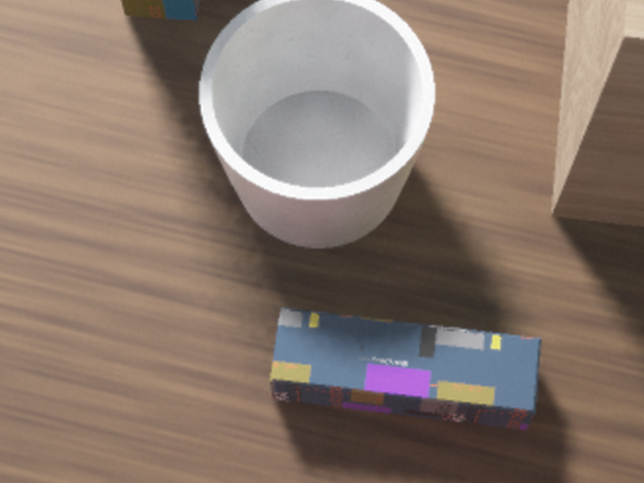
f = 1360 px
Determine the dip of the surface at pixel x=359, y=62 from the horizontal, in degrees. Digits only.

83

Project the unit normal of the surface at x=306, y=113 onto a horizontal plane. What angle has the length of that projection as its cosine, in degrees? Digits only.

90

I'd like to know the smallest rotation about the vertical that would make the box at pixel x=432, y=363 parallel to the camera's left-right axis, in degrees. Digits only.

7

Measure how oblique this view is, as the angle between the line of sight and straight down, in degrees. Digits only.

21

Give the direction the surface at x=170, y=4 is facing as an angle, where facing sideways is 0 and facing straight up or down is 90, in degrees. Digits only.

0

